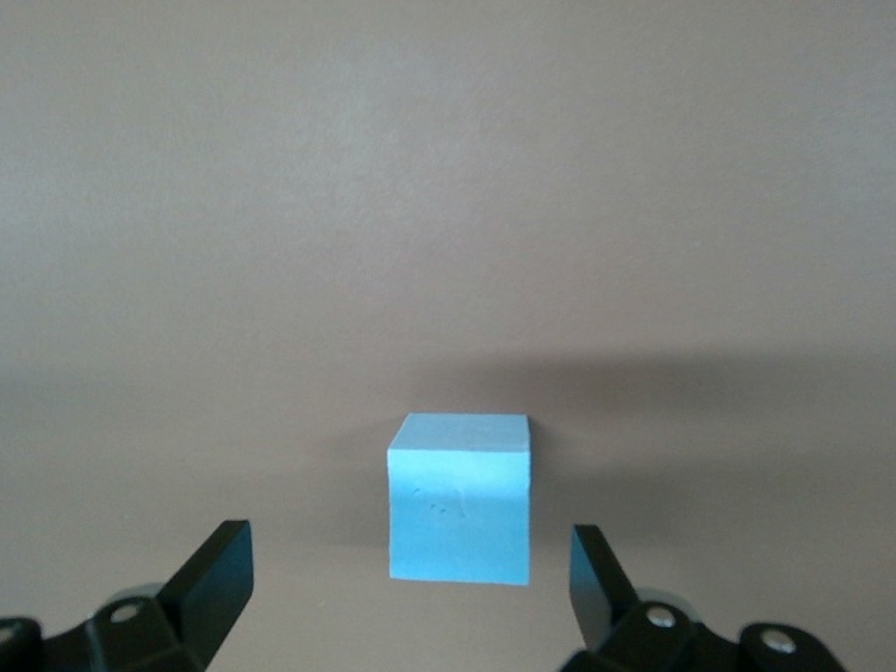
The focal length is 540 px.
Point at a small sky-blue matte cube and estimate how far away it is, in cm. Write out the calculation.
Pixel: (461, 496)
Endpoints: (387, 498), (529, 500)
Size in the image = √((529 - 387)² + (500 - 498)²) = 142 px
Real size ≈ 5.6 cm
Depth = focal length × real size / size in the image = 540 × 5.6 / 142 = 21.3 cm
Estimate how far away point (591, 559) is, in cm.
12.7
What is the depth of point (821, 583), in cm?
27.4
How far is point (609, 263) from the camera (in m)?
0.263
